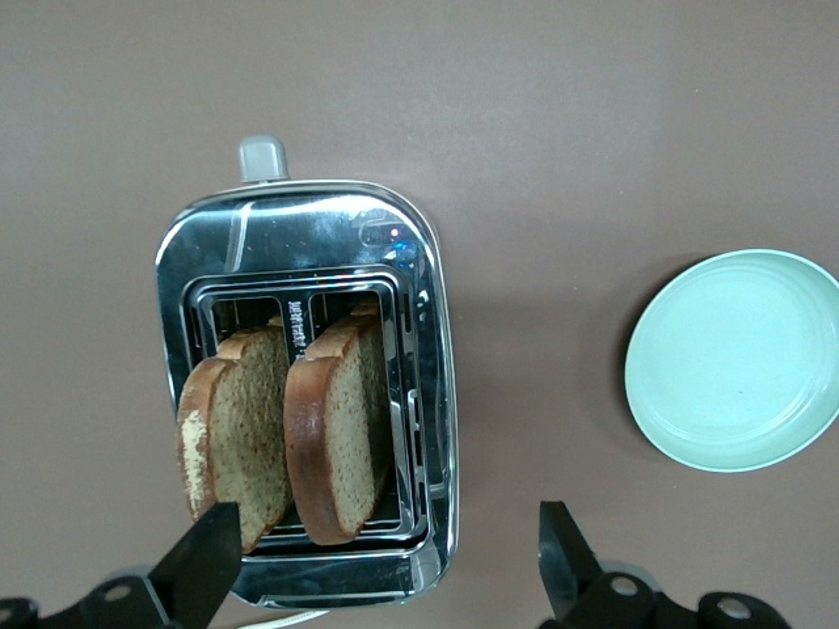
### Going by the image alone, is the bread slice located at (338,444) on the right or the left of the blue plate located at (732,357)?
Left

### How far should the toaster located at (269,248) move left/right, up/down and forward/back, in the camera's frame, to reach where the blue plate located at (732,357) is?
Right by 35 cm, down by 7 cm, forward by 19 cm

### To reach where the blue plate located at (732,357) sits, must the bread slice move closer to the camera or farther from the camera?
Farther

